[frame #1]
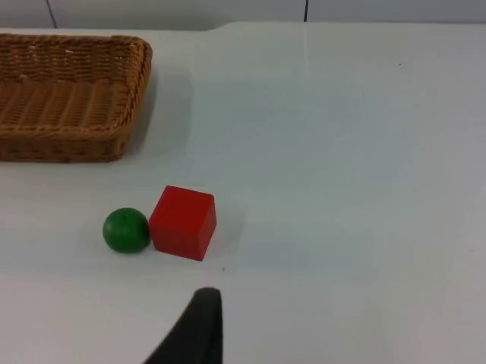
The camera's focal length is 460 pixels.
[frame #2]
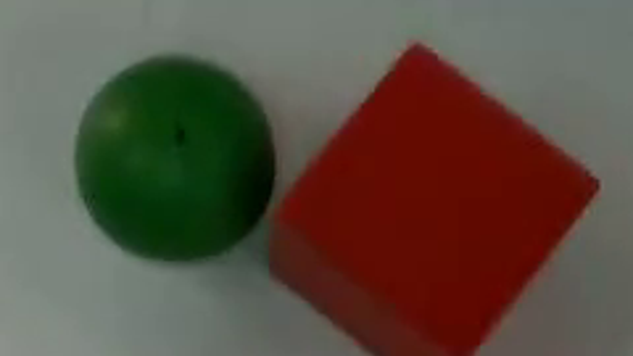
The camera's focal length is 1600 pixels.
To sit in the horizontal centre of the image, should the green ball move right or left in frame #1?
Right
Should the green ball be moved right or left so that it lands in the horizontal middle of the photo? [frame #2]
Right
